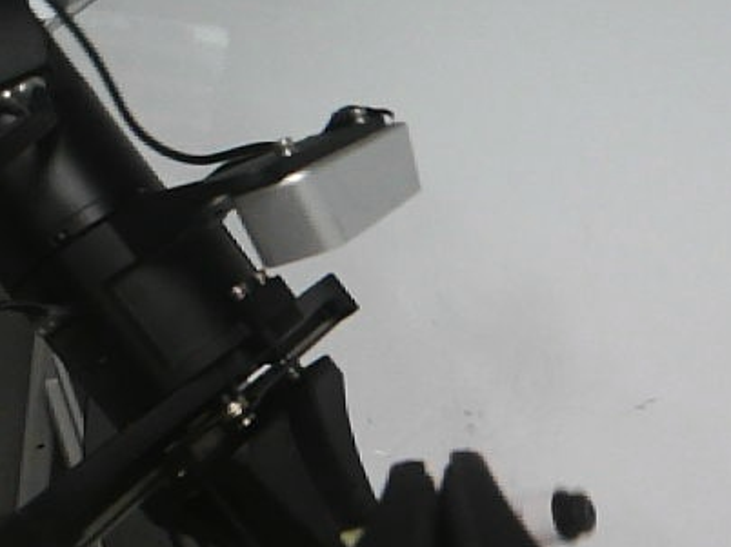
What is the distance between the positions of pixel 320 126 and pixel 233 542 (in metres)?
0.40

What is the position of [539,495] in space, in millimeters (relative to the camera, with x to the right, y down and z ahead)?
(77, 99, 390)

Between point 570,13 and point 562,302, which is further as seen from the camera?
point 570,13

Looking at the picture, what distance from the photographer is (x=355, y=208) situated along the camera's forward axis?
0.747ft

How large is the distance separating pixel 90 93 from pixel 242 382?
9.4 cm

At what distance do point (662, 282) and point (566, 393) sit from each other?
74 millimetres

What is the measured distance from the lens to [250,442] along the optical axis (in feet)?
0.83

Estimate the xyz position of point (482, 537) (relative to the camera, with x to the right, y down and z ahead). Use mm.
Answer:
(12, 27, 89)

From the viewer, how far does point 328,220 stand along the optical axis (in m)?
0.22

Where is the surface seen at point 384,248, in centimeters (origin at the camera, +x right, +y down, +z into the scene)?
(1.1, -1.5, 52.5)

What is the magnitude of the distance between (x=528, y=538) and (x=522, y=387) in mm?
344

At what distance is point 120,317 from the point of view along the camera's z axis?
0.822ft

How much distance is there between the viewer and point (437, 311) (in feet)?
1.57

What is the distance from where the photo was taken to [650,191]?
46.2 centimetres

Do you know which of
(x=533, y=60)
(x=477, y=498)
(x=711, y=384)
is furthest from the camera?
(x=533, y=60)

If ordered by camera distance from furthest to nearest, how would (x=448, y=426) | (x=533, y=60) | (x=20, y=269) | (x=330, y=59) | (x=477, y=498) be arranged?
(x=330, y=59), (x=533, y=60), (x=448, y=426), (x=20, y=269), (x=477, y=498)

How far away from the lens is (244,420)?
25.8 centimetres

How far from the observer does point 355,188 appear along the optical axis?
22.7cm

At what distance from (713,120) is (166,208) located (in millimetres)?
330

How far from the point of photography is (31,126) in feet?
0.81

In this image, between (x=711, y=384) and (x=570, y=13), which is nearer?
(x=711, y=384)

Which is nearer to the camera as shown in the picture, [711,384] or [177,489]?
[177,489]

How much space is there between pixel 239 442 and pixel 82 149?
0.301 feet
